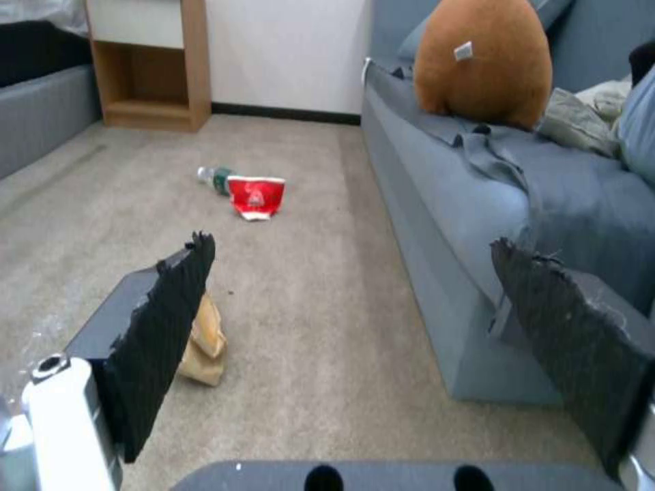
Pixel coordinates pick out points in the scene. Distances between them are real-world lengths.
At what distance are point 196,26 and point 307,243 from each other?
44.24 inches

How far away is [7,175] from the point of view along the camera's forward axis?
104.9cm

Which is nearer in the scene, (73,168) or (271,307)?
(271,307)

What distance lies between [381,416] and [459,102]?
486 millimetres

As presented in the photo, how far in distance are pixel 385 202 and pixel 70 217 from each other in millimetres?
933

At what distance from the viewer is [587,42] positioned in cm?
109.2

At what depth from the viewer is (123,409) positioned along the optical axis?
67 mm

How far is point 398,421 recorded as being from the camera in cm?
55.8

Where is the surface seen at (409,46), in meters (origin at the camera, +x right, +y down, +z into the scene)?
(0.344, -0.649, 1.432)

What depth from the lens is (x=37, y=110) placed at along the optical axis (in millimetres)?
1163

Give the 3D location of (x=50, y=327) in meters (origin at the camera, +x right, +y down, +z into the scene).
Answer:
(-0.527, 0.114, 0.627)

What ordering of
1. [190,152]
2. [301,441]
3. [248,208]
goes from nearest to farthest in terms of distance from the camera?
[301,441] < [248,208] < [190,152]

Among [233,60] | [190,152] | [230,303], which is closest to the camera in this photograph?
[230,303]

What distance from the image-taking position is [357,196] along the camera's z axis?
1.19 m

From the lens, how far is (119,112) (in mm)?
1500

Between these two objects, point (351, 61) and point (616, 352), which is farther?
point (351, 61)

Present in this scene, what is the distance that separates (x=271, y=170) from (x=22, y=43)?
2.966 ft

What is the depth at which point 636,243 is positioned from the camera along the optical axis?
0.41 meters

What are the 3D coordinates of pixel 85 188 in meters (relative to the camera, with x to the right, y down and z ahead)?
(-0.766, -0.140, 1.043)

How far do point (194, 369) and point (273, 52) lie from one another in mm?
1497

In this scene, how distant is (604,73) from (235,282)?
1.19 meters

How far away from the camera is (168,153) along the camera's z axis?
1333mm

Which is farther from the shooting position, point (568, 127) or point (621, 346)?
point (568, 127)
